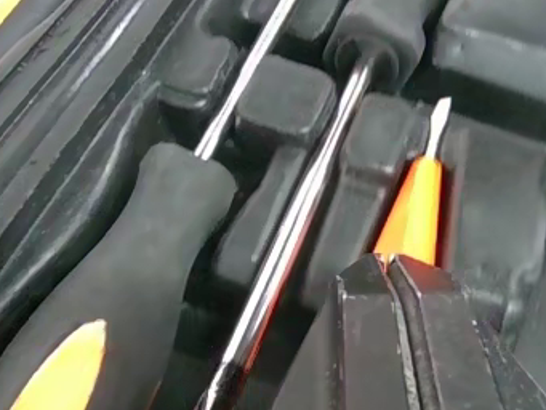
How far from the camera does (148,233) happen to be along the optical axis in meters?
0.105

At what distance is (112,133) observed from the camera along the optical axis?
117mm

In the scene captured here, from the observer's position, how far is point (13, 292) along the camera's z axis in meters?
0.096

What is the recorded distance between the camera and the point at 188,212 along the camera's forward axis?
109mm

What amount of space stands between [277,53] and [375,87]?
24 mm

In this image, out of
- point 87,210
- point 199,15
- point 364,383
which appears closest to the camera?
point 364,383

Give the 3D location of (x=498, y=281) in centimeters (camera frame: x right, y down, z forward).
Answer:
(3.9, 1.3, 10.6)

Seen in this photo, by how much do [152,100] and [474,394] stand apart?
8.6 centimetres

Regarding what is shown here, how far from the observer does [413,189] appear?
0.116 meters

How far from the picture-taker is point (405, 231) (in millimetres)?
108

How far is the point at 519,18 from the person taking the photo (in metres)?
0.148

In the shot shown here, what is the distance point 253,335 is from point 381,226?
0.106 feet

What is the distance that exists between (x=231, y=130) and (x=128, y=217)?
31 mm

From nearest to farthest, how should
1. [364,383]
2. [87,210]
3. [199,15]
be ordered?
[364,383] → [87,210] → [199,15]

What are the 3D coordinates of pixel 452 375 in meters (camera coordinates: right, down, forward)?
(0.018, 0.017, 0.061)

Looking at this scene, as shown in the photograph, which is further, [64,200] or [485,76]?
[485,76]

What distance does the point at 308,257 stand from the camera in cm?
11.1

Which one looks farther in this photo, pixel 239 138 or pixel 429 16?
pixel 429 16

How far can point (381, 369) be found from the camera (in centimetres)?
6.2

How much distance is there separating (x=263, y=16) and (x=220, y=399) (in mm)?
90

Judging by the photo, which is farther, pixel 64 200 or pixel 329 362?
pixel 64 200

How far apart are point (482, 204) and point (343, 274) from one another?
0.040 meters

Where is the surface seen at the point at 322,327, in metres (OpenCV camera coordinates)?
(0.006, 0.015, 0.075)
